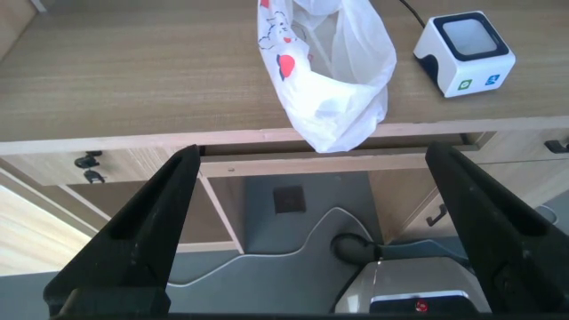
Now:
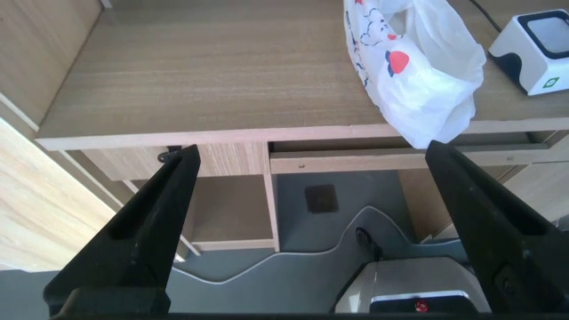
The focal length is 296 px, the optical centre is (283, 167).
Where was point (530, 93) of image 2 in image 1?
[446, 95]
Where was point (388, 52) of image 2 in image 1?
[278, 55]
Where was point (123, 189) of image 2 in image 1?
[60, 194]
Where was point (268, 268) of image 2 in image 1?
[231, 270]
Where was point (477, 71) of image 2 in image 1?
[381, 74]
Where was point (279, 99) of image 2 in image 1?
[195, 103]
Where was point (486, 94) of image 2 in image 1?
[407, 96]
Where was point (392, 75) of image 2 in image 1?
[283, 79]
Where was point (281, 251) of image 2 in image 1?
[245, 253]
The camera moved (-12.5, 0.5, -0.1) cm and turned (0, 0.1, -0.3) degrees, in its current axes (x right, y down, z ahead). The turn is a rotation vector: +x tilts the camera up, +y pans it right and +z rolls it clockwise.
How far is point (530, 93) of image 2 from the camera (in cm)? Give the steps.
In image 1: (446, 95)
Lens distortion: small
Corrected for the turn = (446, 95) rotated by (0, -0.1, 0.3) degrees = (446, 96)
Disparity in x = 446 - 530 = -84 px
Pixels from centre = 446 - 283 = 163 px
Depth = (focal length * move right - pixels from centre * move ahead) / disparity = (296 * (-12.5) - 163 * (-0.1)) / (-84) = (-3700 - (-16.3)) / (-84) = -3683.7 / (-84) = 43.9 cm
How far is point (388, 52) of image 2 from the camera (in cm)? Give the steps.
In image 1: (278, 55)
Lens distortion: small
Corrected for the turn = (278, 55) rotated by (0, -0.1, 0.3) degrees = (278, 55)
Disparity in x = 278 - 388 = -110 px
Pixels from centre = 278 - 283 = -5 px
Depth = (focal length * move right - pixels from centre * move ahead) / disparity = (296 * (-12.5) - (-5) * (-0.1)) / (-110) = (-3700 - 0.5) / (-110) = -3700.5 / (-110) = 33.6 cm
